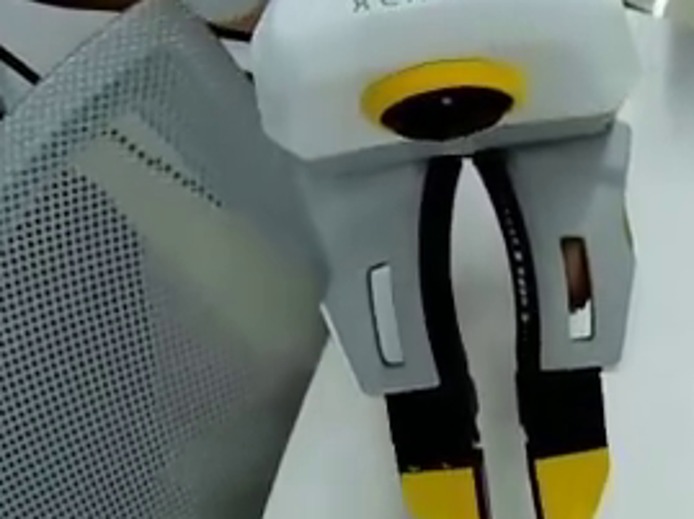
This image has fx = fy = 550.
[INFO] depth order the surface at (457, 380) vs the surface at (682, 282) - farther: surface at (682, 282)
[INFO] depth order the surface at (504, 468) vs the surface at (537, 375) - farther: surface at (504, 468)
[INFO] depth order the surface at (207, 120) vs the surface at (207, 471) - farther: surface at (207, 471)
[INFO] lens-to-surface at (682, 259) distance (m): 0.253
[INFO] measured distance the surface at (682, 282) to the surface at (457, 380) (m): 0.182
